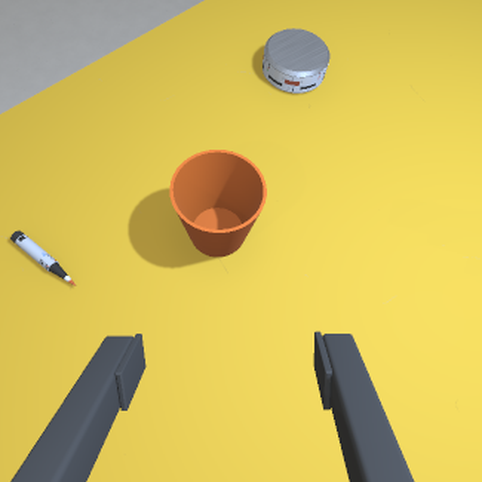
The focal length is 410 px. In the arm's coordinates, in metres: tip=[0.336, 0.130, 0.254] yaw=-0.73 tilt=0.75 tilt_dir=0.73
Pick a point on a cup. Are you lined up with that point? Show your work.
Cup: at (218, 199)
Going straight down, the gripper lands at: (218, 399)
Gap right in the image ≈ -0.006 m
Gap up in the image ≈ 0.203 m
Image right, in the arm's axes = (cos(yaw), sin(yaw)) = (cos(-0.73), sin(-0.73)) = (0.745, -0.667)
Image up, in the arm's axes = (-sin(yaw), cos(yaw)) = (0.667, 0.745)
Move = gap right × image right + gap up × image up = -0.006 × (0.745, -0.667) + 0.203 × (0.667, 0.745) = (0.131, 0.155) m
Goal = tip + move = (0.336, 0.130) + (0.131, 0.155) = (0.467, 0.285) m
Length of the move = √(0.131² + 0.155²) = 0.203 m
Lined up (within 0.02 m)? 0.203 ≥ 0.02, so no
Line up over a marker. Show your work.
Marker: at (39, 255)
Going straight down, the gripper lands at: (218, 399)
Gap right in the image ≈ -0.183 m
Gap up in the image ≈ 0.133 m
Image right, in the arm's axes = (cos(yaw), sin(yaw)) = (cos(-0.73), sin(-0.73)) = (0.745, -0.667)
Image up, in the arm's axes = (-sin(yaw), cos(yaw)) = (0.667, 0.745)
Move = gap right × image right + gap up × image up = -0.183 × (0.745, -0.667) + 0.133 × (0.667, 0.745) = (-0.048, 0.221) m
Goal = tip + move = (0.336, 0.130) + (-0.048, 0.221) = (0.288, 0.351) m
Length of the move = √((-0.048)² + 0.221²) = 0.226 m
Lined up already (within 0.02 m)? 0.226 ≥ 0.02, so no
